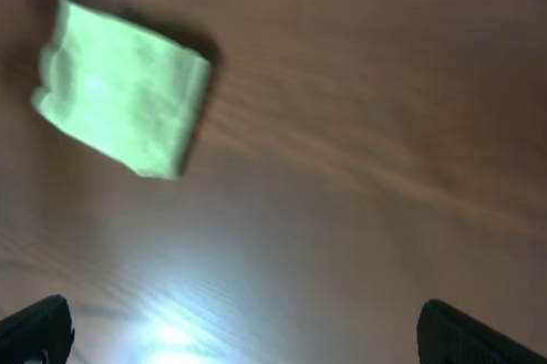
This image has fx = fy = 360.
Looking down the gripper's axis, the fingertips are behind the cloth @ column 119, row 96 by 0.261 m.
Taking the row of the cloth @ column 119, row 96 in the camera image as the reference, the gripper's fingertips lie below it.
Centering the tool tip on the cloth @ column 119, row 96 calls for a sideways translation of 0.112 m to the left.
